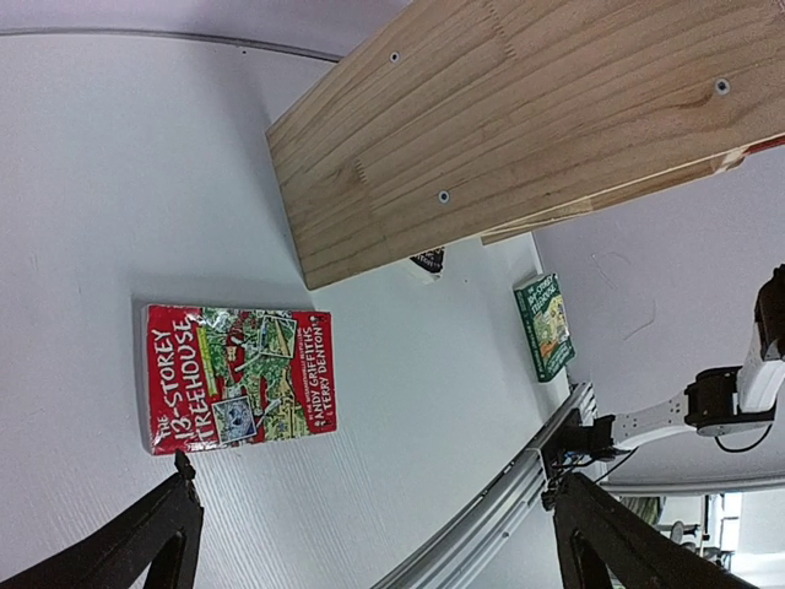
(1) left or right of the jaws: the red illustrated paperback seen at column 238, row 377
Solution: That's left.
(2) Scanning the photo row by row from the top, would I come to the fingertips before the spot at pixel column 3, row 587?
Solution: Yes.
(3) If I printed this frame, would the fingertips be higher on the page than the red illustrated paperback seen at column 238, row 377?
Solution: No.
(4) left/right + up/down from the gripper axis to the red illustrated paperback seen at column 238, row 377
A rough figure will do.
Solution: Go 13cm left and 14cm down.
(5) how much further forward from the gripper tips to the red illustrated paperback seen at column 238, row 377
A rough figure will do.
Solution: About 23cm.
